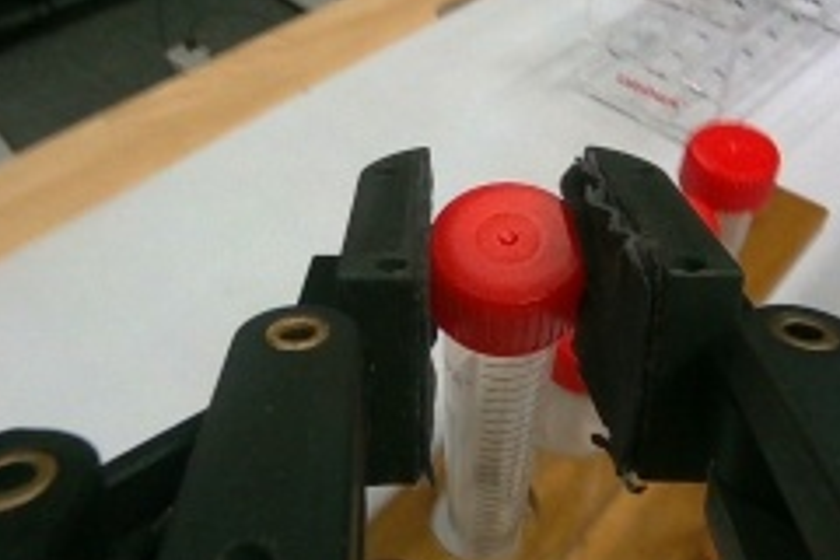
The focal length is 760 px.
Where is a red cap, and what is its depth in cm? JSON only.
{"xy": [502, 246], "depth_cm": 9.6}
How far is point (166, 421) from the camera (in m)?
0.274
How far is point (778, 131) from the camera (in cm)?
38.4
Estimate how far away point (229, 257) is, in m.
0.332
